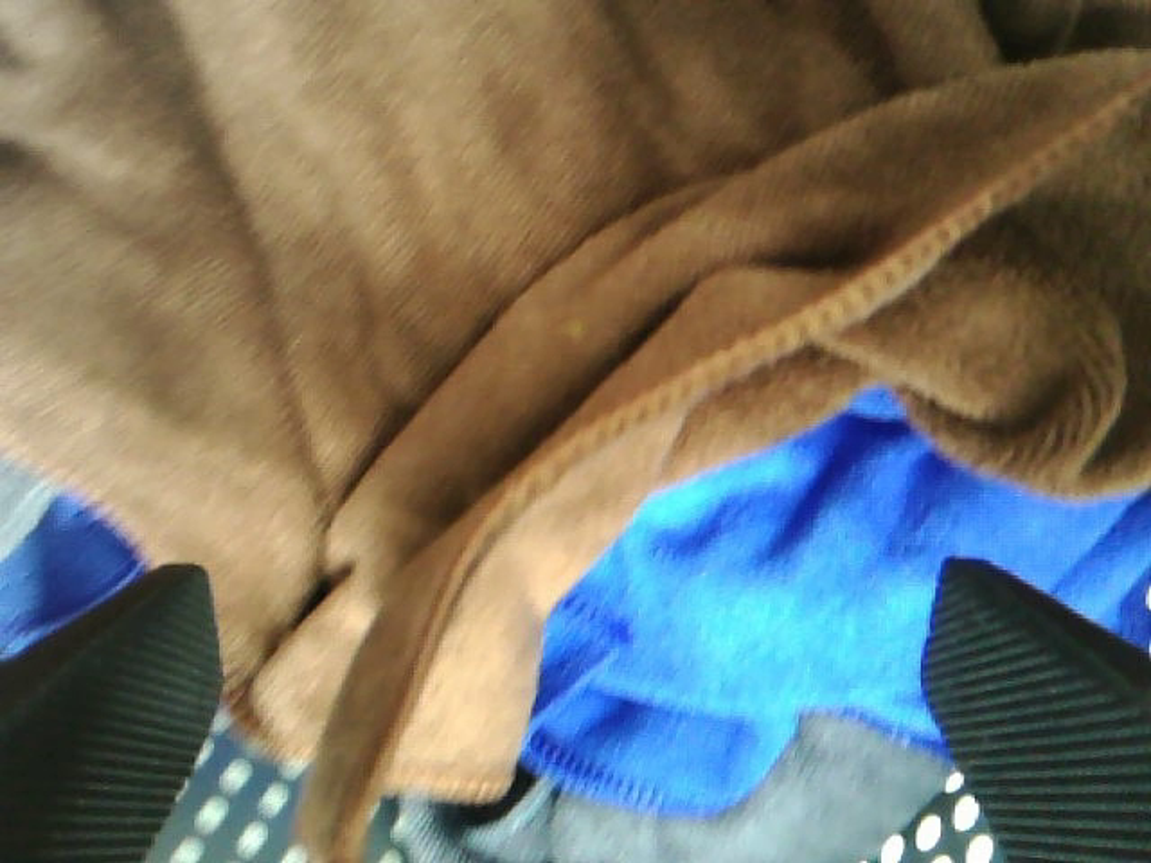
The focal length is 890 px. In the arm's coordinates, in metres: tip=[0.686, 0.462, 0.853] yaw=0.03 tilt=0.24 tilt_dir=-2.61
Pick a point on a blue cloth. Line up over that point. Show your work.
Blue cloth: pixel (765, 592)
Spot straight below the gripper: (599, 528)
Gap right in the picture ≈ 0.028 m
Gap up in the picture ≈ -0.022 m
Picture right, in the arm's axes = (cos(yaw), sin(yaw)) = (cos(0.03), sin(0.03)) = (1.000, 0.030)
Picture up, in the arm's axes = (-sin(yaw), cos(yaw)) = (-0.030, 1.000)
Move = gap right * picture right + gap up * picture up = 0.028 * (1.000, 0.030) + (-0.022) * (-0.030, 1.000) = (0.029, -0.021) m
Goal = tip + move = (0.686, 0.462) + (0.029, -0.021) = (0.715, 0.441) m
Distance to move = sqrt(0.029^2 + (-0.021)^2) = 0.036 m
Lined up before moving (within 0.02 m)? 0.036 >= 0.02, so no
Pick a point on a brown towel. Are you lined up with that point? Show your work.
Brown towel: pixel (385, 288)
Spot straight below the gripper: (599, 528)
Gap right in the picture ≈ -0.040 m
Gap up in the picture ≈ 0.031 m
Picture right, in the arm's axes = (cos(yaw), sin(yaw)) = (cos(0.03), sin(0.03)) = (1.000, 0.030)
Picture up, in the arm's axes = (-sin(yaw), cos(yaw)) = (-0.030, 1.000)
Move = gap right * picture right + gap up * picture up = -0.040 * (1.000, 0.030) + 0.031 * (-0.030, 1.000) = (-0.041, 0.030) m
Goal = tip + move = (0.686, 0.462) + (-0.041, 0.030) = (0.645, 0.492) m
Distance to move = sqrt((-0.041)^2 + 0.030^2) = 0.051 m
Lined up (within 0.02 m)? 0.051 >= 0.02, so no
